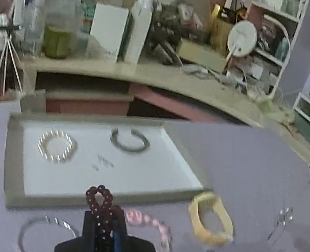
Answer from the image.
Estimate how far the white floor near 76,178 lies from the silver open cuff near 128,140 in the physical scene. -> 14.8 cm
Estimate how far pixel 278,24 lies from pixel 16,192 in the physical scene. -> 103.0 cm
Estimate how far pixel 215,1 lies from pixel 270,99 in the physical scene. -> 63.3 cm
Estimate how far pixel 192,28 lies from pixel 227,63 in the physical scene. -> 23.1 cm
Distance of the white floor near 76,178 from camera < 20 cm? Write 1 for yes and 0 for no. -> 0
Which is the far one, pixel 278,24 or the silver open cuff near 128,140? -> pixel 278,24
